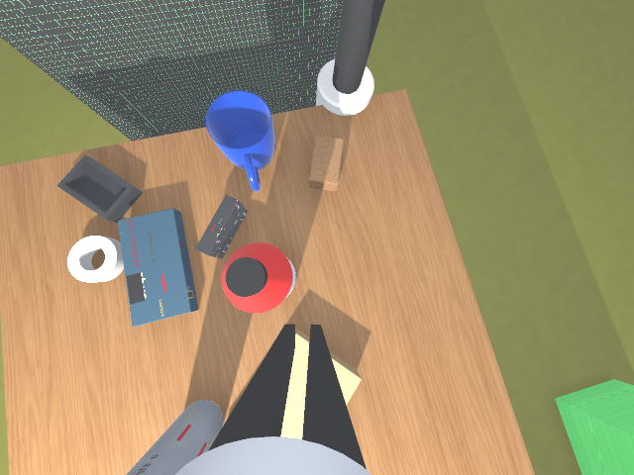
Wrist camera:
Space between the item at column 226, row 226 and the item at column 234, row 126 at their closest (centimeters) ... 2.4
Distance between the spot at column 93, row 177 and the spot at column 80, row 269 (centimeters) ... 13.2
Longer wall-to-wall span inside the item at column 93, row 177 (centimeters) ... 7.1
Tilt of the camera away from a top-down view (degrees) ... 10
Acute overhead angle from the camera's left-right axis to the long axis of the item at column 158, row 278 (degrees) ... 76
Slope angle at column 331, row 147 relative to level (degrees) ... 0
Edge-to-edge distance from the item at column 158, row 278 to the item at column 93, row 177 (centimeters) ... 1.5
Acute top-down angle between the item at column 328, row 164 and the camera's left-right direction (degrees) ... 83
